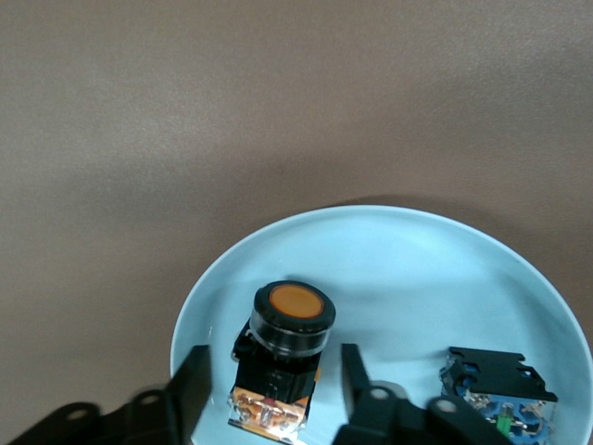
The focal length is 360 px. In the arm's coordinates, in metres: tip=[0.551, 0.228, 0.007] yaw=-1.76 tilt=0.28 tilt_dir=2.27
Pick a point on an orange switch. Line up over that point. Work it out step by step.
Orange switch: pixel (283, 358)
Spot straight below the gripper: (276, 362)
Gap right in the picture ≈ 0.006 m
Gap up in the picture ≈ 0.014 m
Picture right, in the arm's axes = (cos(yaw), sin(yaw)) = (cos(-1.76), sin(-1.76)) = (-0.188, -0.982)
Picture up, in the arm's axes = (-sin(yaw), cos(yaw)) = (0.982, -0.188)
Move = gap right * picture right + gap up * picture up = 0.006 * (-0.188, -0.982) + 0.014 * (0.982, -0.188) = (0.013, -0.009) m
Goal = tip + move = (0.551, 0.228) + (0.013, -0.009) = (0.564, 0.219) m
Length of the move = sqrt(0.013^2 + (-0.009)^2) = 0.016 m
Lined up before the move (within 0.02 m)? 0.016 < 0.02, so yes
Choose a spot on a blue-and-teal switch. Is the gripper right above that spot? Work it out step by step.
Blue-and-teal switch: pixel (497, 394)
Spot straight below the gripper: (276, 362)
Gap right in the picture ≈ 0.090 m
Gap up in the picture ≈ 0.003 m
Picture right, in the arm's axes = (cos(yaw), sin(yaw)) = (cos(-1.76), sin(-1.76)) = (-0.188, -0.982)
Picture up, in the arm's axes = (-sin(yaw), cos(yaw)) = (0.982, -0.188)
Move = gap right * picture right + gap up * picture up = 0.090 * (-0.188, -0.982) + 0.003 * (0.982, -0.188) = (-0.014, -0.089) m
Goal = tip + move = (0.551, 0.228) + (-0.014, -0.089) = (0.537, 0.139) m
Length of the move = sqrt((-0.014)^2 + (-0.089)^2) = 0.090 m
Lined up (within 0.02 m)? 0.090 >= 0.02, so no
